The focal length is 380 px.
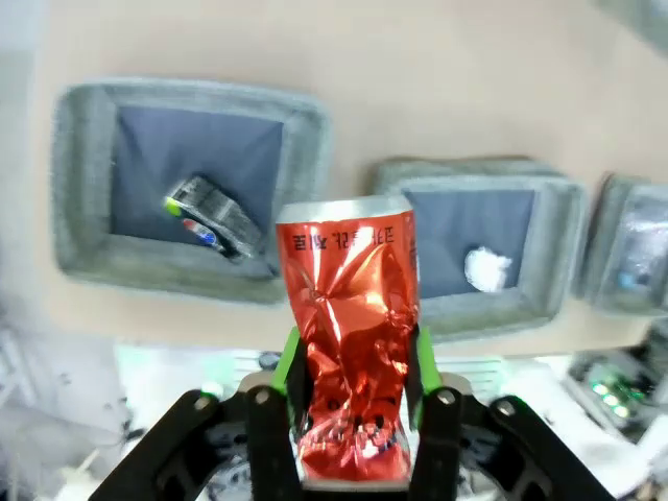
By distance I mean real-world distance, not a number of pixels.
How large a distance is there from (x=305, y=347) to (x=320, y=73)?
0.38 metres

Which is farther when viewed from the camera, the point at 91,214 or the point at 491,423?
the point at 91,214

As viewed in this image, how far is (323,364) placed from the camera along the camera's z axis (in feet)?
0.45

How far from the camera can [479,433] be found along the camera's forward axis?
97mm

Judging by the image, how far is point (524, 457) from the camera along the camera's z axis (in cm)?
8.5

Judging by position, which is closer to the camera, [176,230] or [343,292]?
[343,292]

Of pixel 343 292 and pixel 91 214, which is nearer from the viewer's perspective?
pixel 343 292

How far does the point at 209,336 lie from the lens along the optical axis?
1.567ft

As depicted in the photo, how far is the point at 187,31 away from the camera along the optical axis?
1.180ft

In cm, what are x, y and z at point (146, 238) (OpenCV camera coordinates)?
(-21.9, -2.4, 41.4)

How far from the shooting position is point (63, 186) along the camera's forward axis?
36.5cm

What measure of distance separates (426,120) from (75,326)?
1.782 feet

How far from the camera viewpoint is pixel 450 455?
0.08 meters

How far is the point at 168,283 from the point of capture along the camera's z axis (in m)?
0.43

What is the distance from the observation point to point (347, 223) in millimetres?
129

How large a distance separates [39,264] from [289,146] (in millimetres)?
352

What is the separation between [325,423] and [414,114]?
16.89 inches

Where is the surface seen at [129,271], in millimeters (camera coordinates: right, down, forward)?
(-244, 16, 417)

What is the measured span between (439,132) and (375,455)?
446 mm

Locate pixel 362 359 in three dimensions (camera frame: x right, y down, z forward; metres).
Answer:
(0.012, 0.037, 0.134)

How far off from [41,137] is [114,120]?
10.1 cm
